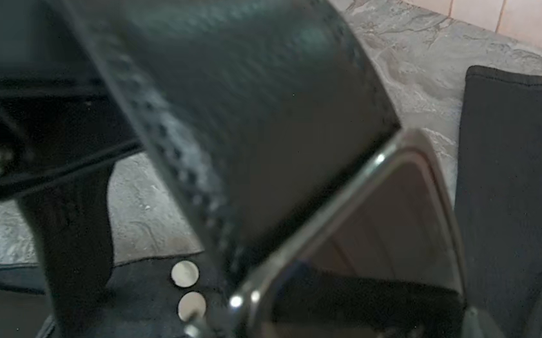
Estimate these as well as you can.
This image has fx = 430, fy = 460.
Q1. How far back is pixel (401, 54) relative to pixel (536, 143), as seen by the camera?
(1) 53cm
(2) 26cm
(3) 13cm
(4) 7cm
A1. (3)

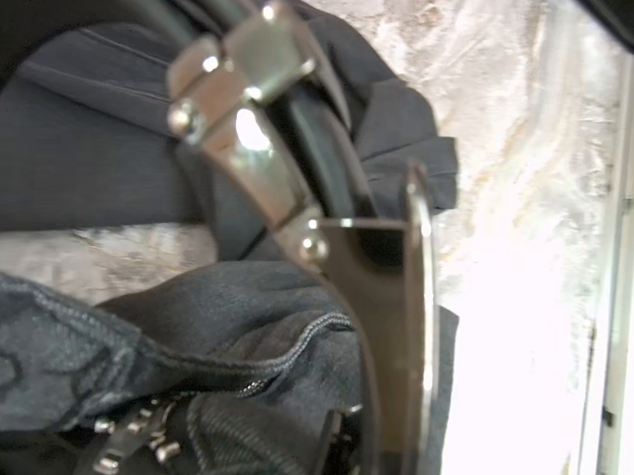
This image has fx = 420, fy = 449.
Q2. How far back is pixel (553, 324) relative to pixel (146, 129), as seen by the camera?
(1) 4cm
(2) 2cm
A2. (1)

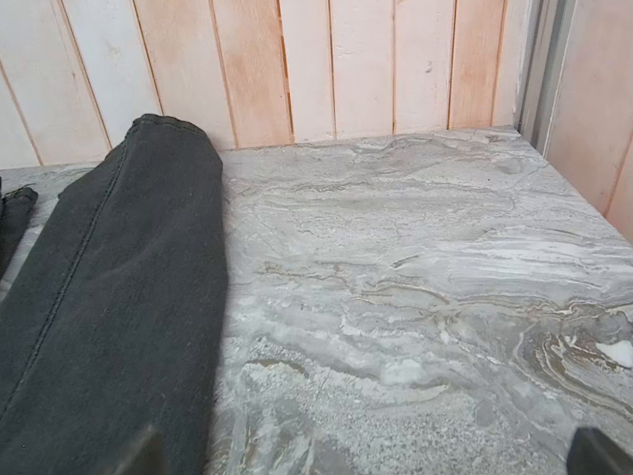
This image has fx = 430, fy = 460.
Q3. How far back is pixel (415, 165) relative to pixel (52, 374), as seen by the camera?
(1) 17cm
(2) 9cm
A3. (1)

